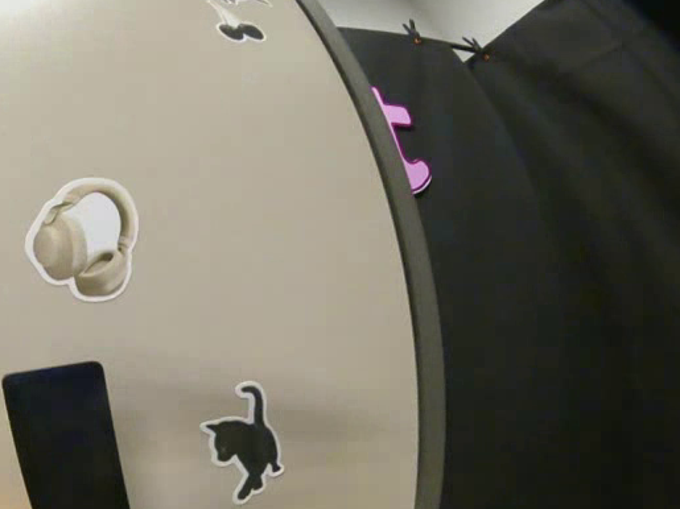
Give the depth of pixel (x=472, y=313) relative to the camera. Report lengths in centimetres. Answer: 76.0 centimetres.
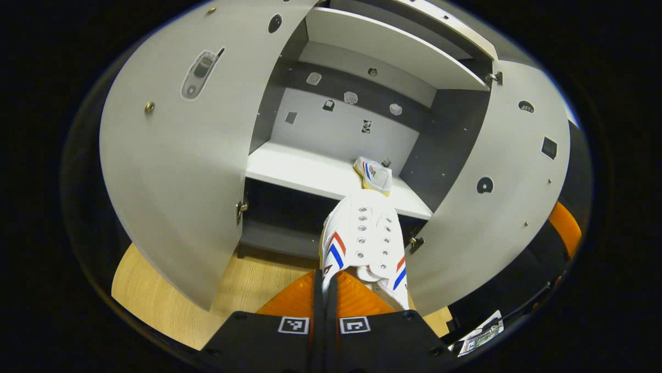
Give the depth of pixel (x=325, y=127) relative to the camera. Report lengths in centimetres. Answer: 56.7 centimetres.
